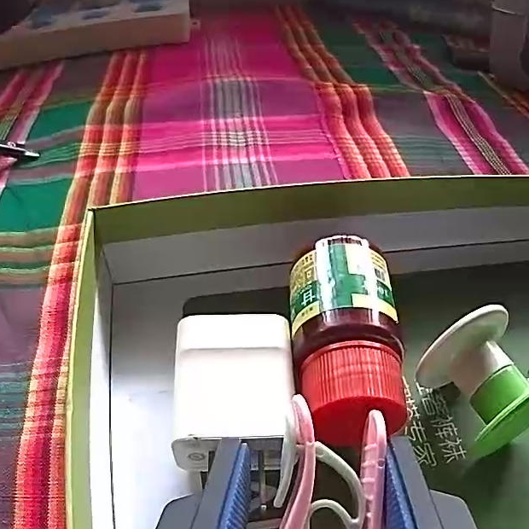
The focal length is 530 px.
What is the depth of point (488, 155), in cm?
27.0
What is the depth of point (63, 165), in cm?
22.8
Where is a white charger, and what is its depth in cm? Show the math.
Position in the image: (232, 363)
Edge pixels: (173, 392), (292, 392)
Size in the image = 292 - 173 = 119 px
Real size ≈ 3.1 cm
Distance from the camera = focal length · real size / size in the image = 530 · 3.1 / 119 = 13.8 cm
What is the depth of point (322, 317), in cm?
14.2
